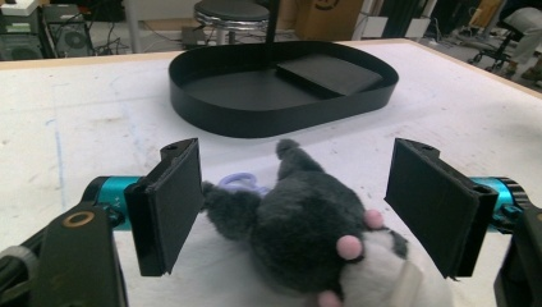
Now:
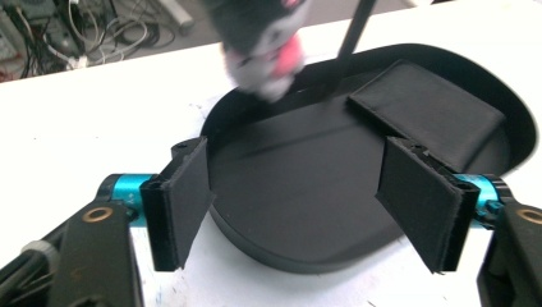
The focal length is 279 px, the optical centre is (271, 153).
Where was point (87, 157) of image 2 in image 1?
[88, 88]
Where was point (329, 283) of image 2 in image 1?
[257, 144]
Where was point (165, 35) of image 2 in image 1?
hidden
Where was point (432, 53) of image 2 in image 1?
[335, 46]
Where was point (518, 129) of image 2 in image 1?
[391, 82]
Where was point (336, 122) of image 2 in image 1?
[268, 80]
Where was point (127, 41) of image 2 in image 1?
hidden
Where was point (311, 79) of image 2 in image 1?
[250, 56]
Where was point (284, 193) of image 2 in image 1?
[229, 107]
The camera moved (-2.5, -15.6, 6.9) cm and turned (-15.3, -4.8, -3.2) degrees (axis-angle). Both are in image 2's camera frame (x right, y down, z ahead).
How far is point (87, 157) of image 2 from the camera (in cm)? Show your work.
In image 1: (88, 88)
Lens distortion: small
Without the rotation = (88, 88) rotated by (15.3, 4.8, 3.2) degrees = (109, -3)
Disparity in y = -3 - 157 = -160 px
Pixels from centre = -3 - 153 = -156 px
Depth = (focal length × move down - pixels from centre × move ahead) / disparity = (279 × (-15.6) - (-156) × 6.9) / (-160) = (-4352.4 - (-1076.4)) / (-160) = -3276 / (-160) = 20.5 cm
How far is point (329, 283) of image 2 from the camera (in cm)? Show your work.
In image 1: (257, 144)
Lens distortion: small
Without the rotation = (257, 144) rotated by (15.3, 4.8, 3.2) degrees = (283, 67)
Disparity in y = 67 - 283 = -216 px
Pixels from centre = 67 - 153 = -86 px
Depth = (focal length × move down - pixels from centre × move ahead) / disparity = (279 × (-15.6) - (-86) × 6.9) / (-216) = (-4352.4 - (-593.4)) / (-216) = -3759 / (-216) = 17.4 cm
